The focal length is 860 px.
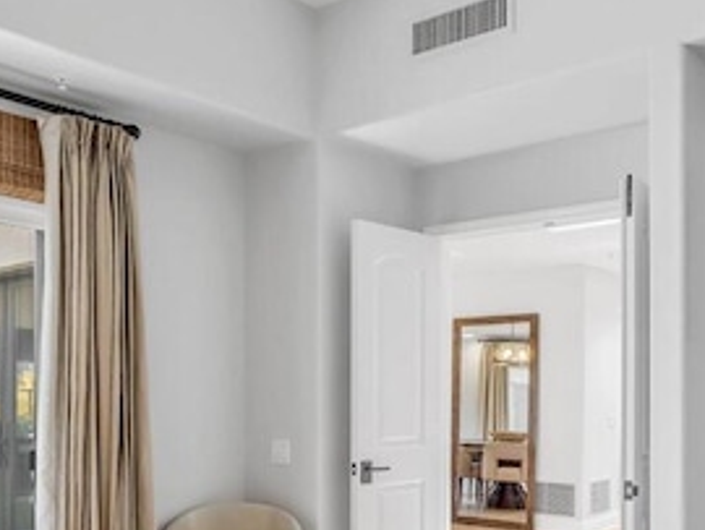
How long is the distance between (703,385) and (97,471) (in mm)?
2285

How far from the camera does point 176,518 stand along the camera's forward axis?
3.71m

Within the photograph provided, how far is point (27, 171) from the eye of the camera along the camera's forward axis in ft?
11.0

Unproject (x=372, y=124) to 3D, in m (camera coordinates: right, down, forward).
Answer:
(0.09, -0.58, 3.80)

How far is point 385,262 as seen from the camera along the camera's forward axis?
13.5 ft

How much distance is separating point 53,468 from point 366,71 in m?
2.10

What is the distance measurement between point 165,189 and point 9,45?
101 centimetres

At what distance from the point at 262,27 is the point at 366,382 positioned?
1.61 m

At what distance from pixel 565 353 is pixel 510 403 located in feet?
2.62

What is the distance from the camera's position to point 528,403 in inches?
310

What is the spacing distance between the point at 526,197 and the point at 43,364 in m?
2.28

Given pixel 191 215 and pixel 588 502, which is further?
pixel 588 502

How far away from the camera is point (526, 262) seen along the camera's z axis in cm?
752

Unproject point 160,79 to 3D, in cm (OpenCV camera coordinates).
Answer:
(-73, -68, 340)

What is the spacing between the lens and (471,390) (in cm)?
845

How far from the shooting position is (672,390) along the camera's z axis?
2805 millimetres

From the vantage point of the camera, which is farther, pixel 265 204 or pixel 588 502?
pixel 588 502

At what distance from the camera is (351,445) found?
3.84m

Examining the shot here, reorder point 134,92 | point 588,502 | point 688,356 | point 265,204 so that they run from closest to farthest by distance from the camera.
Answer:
point 688,356, point 134,92, point 265,204, point 588,502

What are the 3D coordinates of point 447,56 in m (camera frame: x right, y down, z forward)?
(0.38, -0.81, 3.57)

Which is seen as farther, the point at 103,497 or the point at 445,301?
the point at 445,301

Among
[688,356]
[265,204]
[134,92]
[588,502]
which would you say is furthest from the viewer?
[588,502]

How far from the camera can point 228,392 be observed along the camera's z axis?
407cm
